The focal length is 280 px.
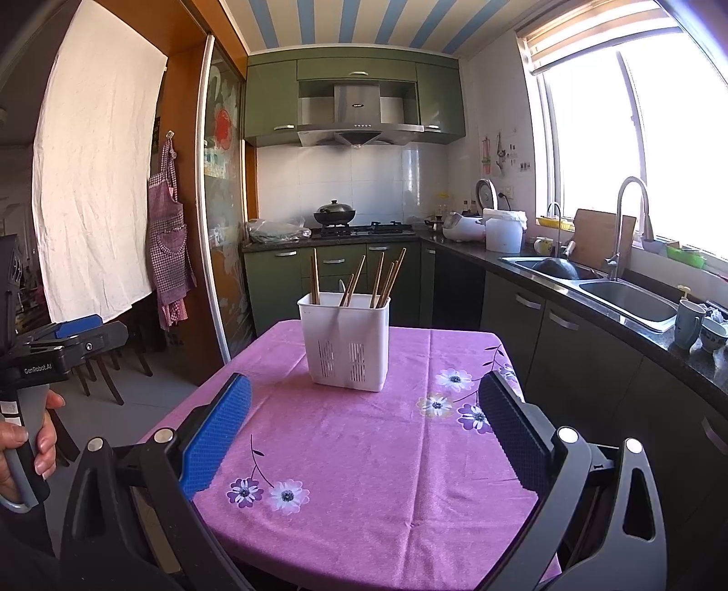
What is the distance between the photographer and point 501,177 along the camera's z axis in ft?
5.431

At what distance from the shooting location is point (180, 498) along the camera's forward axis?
4.4 cm

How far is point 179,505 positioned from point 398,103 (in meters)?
2.757

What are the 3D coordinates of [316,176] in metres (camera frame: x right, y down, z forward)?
(-0.385, -1.062, 2.221)

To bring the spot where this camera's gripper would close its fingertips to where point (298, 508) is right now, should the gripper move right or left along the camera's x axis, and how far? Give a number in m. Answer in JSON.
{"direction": "left", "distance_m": 0.073}

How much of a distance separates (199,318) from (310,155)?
64.05 inches

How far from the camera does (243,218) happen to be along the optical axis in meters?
1.930

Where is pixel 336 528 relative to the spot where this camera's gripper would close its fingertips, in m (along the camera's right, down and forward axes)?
(-0.028, 0.208, 0.097)

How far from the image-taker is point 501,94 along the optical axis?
1382 millimetres

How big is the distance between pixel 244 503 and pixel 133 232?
1.339 meters

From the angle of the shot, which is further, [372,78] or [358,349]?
[372,78]

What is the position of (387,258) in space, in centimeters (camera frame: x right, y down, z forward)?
(18.4, -29.1, 196.9)

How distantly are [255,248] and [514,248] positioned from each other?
162.2 centimetres

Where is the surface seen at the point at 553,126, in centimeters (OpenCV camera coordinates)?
(118.5, -106.8, 116.8)

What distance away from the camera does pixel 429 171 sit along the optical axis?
2.320 meters

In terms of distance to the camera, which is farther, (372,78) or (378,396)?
(372,78)

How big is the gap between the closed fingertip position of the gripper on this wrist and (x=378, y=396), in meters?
0.349

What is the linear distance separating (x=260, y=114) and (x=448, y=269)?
174.7 centimetres

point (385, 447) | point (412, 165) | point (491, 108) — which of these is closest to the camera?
point (385, 447)

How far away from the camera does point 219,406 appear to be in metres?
0.088

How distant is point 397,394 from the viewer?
0.454 meters

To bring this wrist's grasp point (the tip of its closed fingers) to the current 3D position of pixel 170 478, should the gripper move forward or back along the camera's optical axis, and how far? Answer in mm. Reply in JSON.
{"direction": "back", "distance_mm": 80}

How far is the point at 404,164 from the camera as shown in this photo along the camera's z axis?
7.487 ft

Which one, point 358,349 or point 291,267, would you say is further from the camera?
point 291,267

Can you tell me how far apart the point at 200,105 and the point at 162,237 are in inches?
28.11

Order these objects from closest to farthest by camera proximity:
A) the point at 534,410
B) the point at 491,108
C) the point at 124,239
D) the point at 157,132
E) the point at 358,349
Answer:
the point at 534,410
the point at 358,349
the point at 124,239
the point at 157,132
the point at 491,108

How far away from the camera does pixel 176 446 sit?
6.5 centimetres
